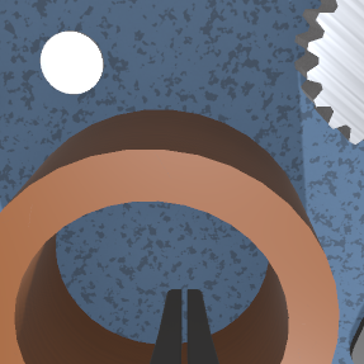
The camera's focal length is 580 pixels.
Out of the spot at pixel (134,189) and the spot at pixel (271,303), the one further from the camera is the spot at pixel (271,303).
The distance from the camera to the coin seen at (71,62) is 18.5 cm.
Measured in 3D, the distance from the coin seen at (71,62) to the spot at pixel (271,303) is 10.1 cm.
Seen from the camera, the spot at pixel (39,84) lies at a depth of 19.0 cm.
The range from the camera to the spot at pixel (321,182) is 19.8 cm.
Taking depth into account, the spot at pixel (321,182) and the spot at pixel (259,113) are 3.2 cm apart.
